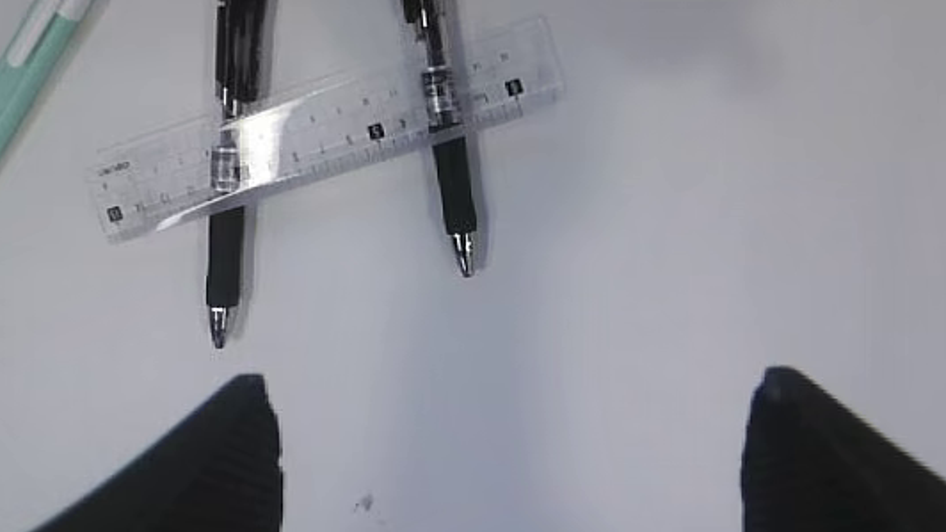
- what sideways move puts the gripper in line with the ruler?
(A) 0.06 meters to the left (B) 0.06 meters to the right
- A
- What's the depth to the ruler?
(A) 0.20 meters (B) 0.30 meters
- B
